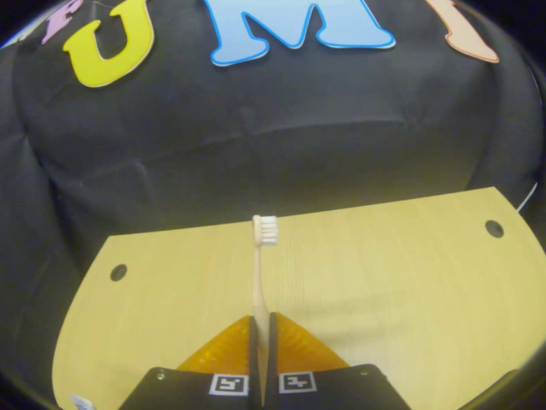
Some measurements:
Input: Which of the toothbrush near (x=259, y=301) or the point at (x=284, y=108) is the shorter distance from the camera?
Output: the toothbrush near (x=259, y=301)
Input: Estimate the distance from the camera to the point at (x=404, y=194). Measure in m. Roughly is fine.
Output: 0.48m
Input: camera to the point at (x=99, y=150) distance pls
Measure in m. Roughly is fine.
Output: 0.53m
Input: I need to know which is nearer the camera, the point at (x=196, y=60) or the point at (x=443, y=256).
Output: the point at (x=443, y=256)
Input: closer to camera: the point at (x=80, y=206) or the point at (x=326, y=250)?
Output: the point at (x=326, y=250)
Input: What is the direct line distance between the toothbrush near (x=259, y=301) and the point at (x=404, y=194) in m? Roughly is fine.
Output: 0.48m
